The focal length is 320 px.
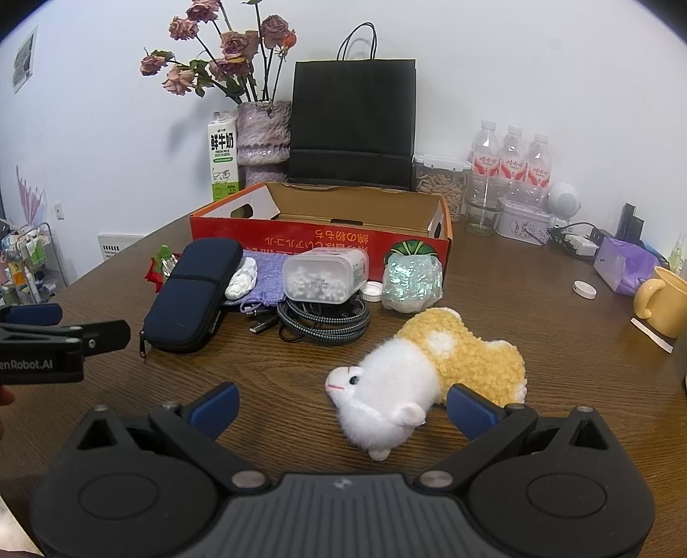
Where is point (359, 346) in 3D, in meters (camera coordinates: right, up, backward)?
(0.013, -0.033, -0.288)

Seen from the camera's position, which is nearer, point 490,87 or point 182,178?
point 490,87

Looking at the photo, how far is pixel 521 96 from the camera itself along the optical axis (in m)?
0.51

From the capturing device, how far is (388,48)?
1.750ft

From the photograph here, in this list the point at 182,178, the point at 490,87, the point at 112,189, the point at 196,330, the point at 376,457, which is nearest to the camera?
the point at 376,457

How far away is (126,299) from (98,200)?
1.06m

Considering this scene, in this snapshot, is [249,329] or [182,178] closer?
[249,329]

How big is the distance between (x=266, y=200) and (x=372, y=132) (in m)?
0.25

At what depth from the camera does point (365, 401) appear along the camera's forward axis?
0.592 ft

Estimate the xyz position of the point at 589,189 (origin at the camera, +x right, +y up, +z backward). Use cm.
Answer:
(59.5, 29.2, -56.4)

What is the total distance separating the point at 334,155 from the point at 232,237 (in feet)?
1.12

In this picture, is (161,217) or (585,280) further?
(161,217)

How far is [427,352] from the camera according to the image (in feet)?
0.67

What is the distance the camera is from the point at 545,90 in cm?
47.9

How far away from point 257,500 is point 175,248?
53.2cm

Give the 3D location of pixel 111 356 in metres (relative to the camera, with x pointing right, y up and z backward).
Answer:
(-0.234, -0.046, -0.256)

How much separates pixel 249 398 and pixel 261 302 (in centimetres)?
10.6

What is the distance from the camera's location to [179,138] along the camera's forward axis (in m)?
0.77

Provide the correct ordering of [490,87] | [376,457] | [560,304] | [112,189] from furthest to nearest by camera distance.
1. [112,189]
2. [490,87]
3. [560,304]
4. [376,457]

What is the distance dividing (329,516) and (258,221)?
1.171ft

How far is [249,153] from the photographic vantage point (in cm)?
62.7

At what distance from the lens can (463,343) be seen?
0.674 feet

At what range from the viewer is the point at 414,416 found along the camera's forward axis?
0.17 m
